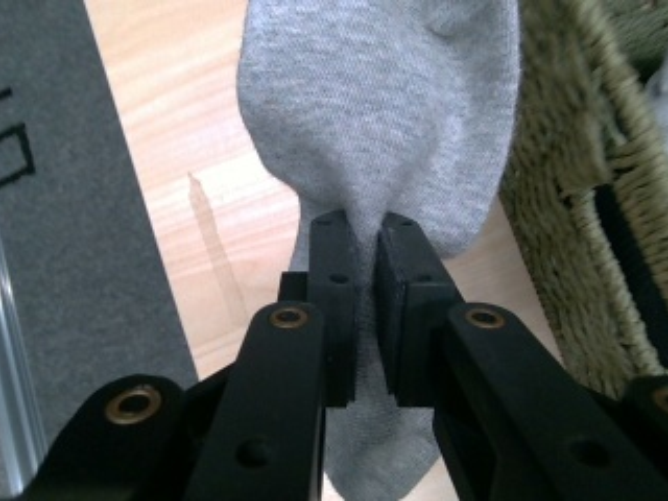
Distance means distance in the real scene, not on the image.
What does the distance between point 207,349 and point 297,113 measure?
0.174m

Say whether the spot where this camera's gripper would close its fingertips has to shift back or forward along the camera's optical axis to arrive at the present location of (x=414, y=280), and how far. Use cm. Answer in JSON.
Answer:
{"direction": "back", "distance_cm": 2.9}

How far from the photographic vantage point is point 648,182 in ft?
0.386

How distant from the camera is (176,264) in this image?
247 millimetres

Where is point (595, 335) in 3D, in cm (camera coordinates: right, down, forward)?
(10.5, 3.4, 18.1)

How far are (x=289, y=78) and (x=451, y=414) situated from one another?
76mm

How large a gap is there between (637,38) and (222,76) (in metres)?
0.218

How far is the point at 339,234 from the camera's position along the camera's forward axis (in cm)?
10.2

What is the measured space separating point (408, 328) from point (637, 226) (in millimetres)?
84

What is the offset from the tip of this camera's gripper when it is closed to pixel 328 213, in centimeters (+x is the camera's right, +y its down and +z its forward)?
(-1.0, -1.6, 0.4)

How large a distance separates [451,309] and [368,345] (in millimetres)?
39

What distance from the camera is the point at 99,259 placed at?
0.900 metres

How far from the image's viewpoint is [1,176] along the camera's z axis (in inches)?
37.30

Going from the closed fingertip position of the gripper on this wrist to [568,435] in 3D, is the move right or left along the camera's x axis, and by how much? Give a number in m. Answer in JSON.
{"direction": "right", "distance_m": 0.018}

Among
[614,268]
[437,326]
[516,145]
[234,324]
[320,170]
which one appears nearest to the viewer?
[437,326]

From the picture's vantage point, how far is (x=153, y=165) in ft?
0.835

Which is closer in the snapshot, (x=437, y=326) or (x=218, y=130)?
(x=437, y=326)

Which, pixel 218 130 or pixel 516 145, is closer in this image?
pixel 516 145

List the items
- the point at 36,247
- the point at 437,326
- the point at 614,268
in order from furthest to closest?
the point at 36,247 → the point at 614,268 → the point at 437,326

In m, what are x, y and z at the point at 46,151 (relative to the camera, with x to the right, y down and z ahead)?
(-0.607, -0.210, 0.939)

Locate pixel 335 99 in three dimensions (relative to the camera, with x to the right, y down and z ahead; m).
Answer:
(0.000, -0.034, 0.101)

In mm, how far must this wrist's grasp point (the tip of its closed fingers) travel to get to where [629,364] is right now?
115

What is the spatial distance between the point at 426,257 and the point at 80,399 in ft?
3.236

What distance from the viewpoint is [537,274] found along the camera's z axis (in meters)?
0.217

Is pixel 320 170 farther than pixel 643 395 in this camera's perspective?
Yes

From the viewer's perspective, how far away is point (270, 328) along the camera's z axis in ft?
0.238

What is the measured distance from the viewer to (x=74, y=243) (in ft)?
2.988
